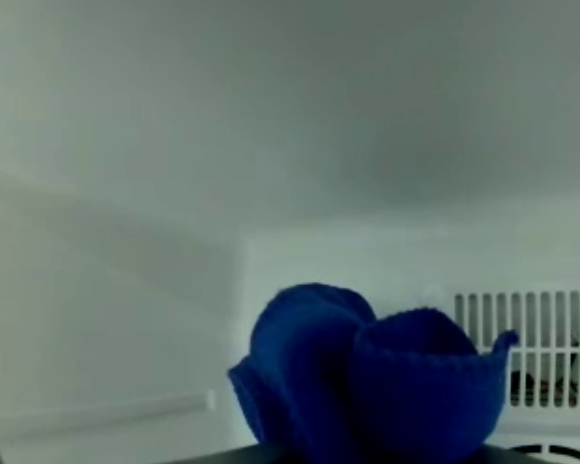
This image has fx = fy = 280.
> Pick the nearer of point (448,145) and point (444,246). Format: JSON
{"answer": "point (448,145)"}
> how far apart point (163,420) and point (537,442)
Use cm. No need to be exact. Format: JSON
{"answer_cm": 18}
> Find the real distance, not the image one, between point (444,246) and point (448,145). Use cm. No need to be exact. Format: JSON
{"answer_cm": 5}
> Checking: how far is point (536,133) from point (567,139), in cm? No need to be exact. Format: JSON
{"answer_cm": 1}
